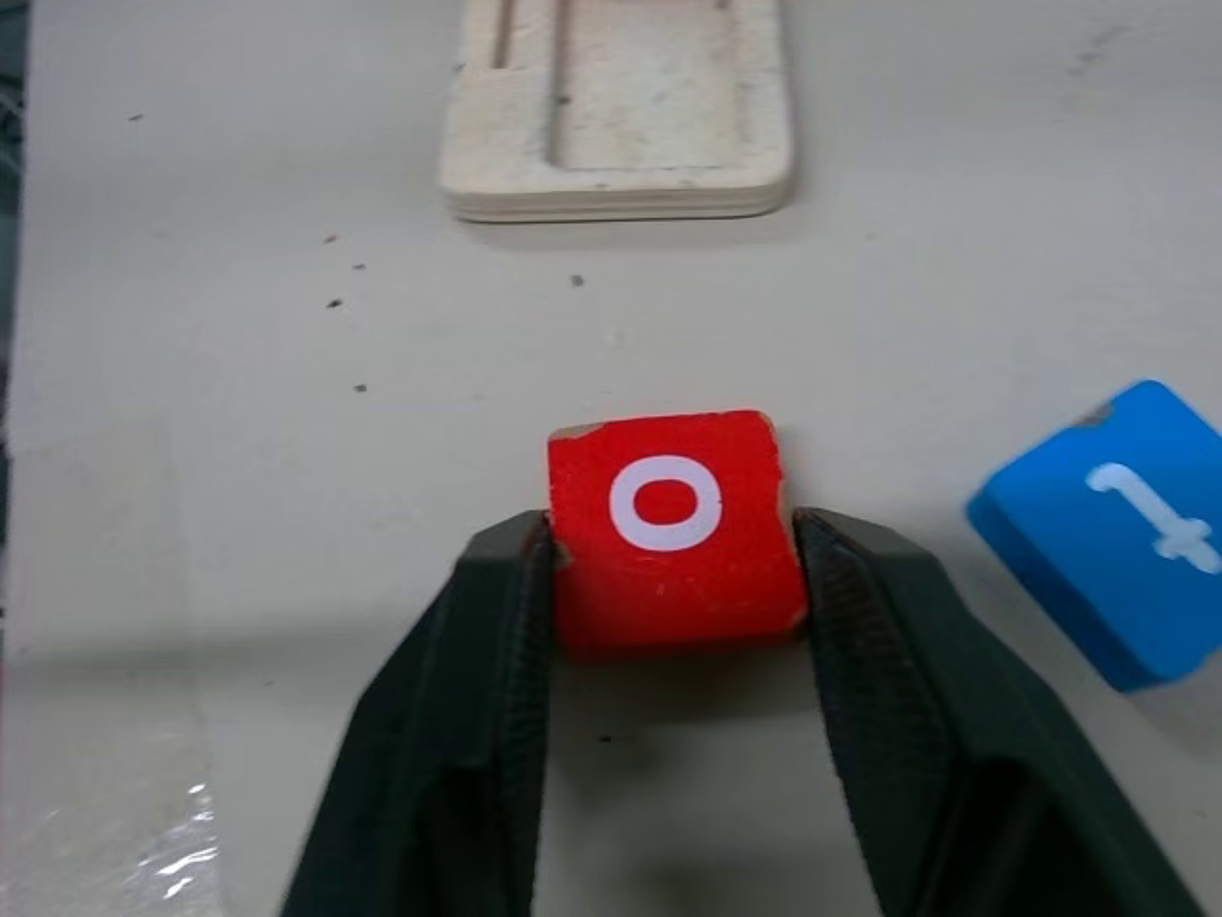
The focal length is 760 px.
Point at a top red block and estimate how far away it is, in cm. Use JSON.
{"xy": [673, 526], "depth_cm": 9.7}
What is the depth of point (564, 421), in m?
0.124
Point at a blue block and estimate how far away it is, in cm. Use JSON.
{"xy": [1104, 516], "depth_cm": 10.2}
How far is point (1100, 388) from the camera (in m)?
0.119
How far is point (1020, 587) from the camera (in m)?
0.108
